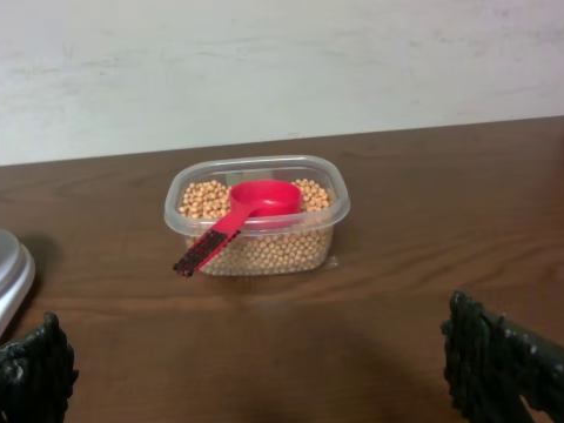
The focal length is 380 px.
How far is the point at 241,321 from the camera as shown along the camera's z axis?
0.309 meters

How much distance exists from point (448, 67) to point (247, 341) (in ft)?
1.704

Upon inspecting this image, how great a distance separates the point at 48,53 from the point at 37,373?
1.856 ft

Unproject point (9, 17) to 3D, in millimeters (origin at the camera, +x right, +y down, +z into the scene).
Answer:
(-365, -261, 473)

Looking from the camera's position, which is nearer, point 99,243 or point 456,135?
point 99,243

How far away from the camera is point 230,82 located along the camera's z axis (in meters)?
0.561

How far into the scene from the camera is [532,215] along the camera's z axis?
42.8 cm

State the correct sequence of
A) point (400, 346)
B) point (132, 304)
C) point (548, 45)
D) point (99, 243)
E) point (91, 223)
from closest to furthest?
point (400, 346), point (132, 304), point (99, 243), point (91, 223), point (548, 45)

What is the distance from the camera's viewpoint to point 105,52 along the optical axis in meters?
0.514

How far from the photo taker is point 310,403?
0.251 meters

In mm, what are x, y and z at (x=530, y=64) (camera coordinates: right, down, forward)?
(376, -225, 613)

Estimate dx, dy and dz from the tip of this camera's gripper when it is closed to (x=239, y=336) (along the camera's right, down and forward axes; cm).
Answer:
(-2.5, 6.3, 20.2)

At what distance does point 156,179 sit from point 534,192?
47.0 centimetres

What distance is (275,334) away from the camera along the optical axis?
298mm

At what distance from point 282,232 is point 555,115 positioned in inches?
23.65

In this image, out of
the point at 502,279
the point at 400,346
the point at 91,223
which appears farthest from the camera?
the point at 91,223

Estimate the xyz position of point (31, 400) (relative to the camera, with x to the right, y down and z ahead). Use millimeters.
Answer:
(-55, 42, 79)

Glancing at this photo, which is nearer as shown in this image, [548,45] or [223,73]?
[223,73]

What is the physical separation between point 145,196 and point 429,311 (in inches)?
13.89

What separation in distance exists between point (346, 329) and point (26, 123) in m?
0.554

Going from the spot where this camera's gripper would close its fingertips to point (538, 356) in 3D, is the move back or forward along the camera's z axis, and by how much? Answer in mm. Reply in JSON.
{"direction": "back", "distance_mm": 26}

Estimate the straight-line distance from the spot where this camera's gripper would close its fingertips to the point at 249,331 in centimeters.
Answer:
21.6

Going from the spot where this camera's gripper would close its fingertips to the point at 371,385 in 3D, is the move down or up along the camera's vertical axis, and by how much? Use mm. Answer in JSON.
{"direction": "down", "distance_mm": 83}

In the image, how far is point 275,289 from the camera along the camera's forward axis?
13.36 inches

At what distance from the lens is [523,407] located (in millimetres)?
66

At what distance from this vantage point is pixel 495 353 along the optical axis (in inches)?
3.06
